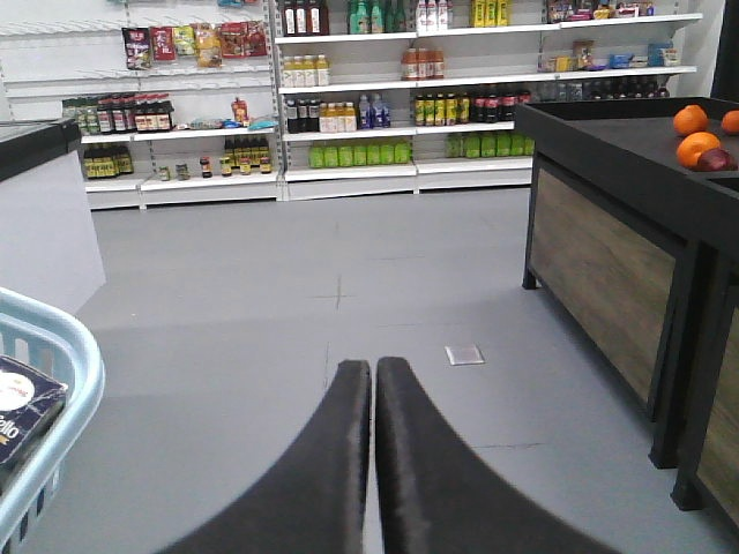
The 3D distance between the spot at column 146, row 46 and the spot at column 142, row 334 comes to eight feet.
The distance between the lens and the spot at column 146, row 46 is twelve feet.
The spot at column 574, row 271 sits six feet from the camera.
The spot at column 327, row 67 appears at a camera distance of twelve feet.
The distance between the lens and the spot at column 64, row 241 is five feet.
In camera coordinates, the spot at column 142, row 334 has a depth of seven feet.
